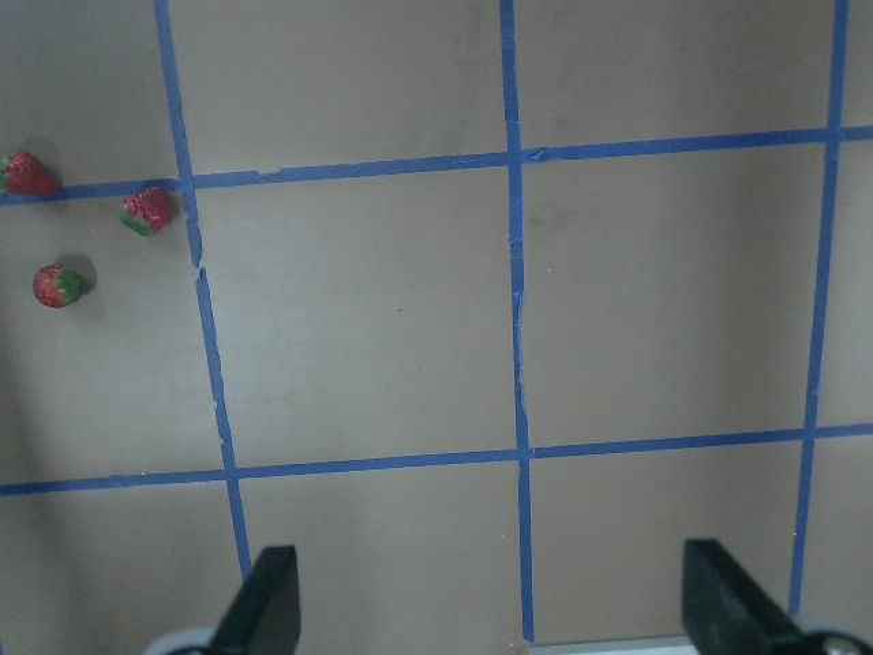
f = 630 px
In a straight line, how far is the strawberry seen at (25, 176) from the fingertips (centimeters)? 44.5 cm
